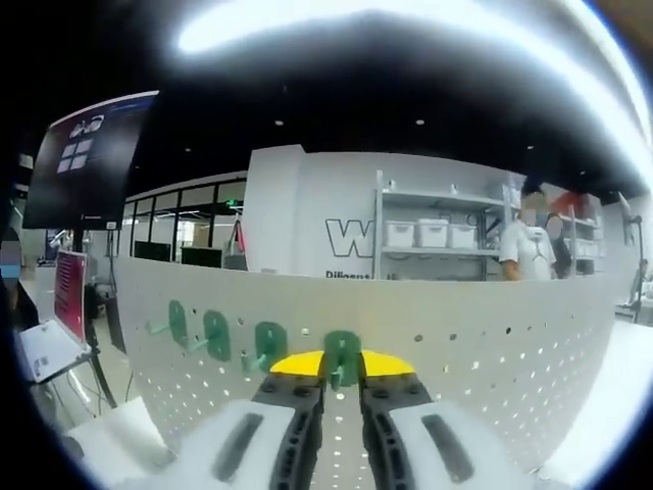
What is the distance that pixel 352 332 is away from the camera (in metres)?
0.134

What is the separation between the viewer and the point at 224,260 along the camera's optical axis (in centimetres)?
238.7

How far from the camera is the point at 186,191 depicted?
11.568ft

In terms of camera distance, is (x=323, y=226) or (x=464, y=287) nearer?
(x=464, y=287)

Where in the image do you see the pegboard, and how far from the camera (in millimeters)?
(489, 346), 121 millimeters

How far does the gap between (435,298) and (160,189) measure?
18.514 ft

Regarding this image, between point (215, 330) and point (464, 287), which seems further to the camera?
point (215, 330)

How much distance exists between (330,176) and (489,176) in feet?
7.459

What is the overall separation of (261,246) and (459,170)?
2802mm

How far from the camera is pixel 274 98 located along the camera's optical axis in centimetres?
185.3

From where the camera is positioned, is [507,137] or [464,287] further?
[507,137]

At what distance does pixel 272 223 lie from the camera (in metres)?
2.597

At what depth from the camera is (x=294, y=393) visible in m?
0.064

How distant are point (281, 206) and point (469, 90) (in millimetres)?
2609

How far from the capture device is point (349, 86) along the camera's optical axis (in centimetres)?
170.9

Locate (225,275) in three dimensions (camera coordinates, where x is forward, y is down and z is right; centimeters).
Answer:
(14.5, 1.8, -8.5)

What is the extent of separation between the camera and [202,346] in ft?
0.486

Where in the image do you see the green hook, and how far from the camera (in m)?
[343,350], 0.134 m

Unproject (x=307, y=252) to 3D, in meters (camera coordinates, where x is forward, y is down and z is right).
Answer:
(2.689, 0.023, -0.398)
